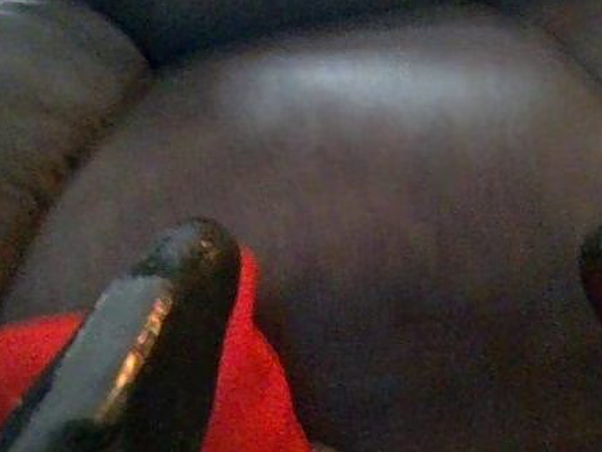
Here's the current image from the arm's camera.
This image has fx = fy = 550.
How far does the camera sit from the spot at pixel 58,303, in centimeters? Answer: 36.9cm
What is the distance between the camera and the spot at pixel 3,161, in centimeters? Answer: 42.6cm
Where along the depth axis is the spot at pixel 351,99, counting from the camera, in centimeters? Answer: 46.4cm
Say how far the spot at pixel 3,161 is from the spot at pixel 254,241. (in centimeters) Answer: 20.5cm
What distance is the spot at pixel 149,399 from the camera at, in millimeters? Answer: 64mm
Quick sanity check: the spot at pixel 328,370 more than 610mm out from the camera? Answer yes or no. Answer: No
